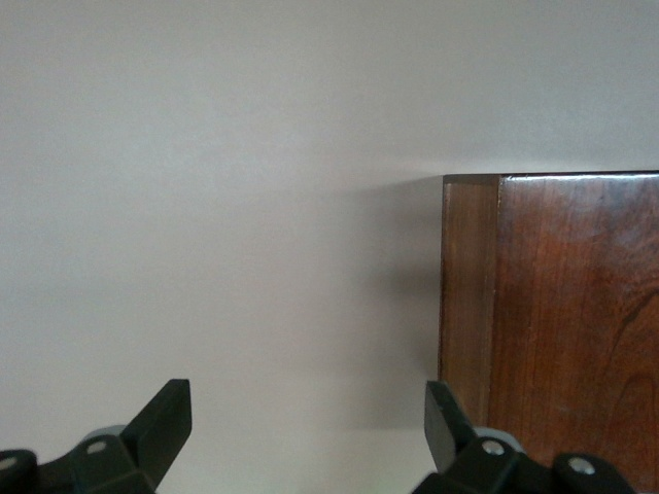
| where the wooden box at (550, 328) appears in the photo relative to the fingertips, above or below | above |
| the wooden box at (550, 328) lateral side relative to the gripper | right |
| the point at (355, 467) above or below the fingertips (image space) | below |
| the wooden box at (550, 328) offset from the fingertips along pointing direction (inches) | 9 |
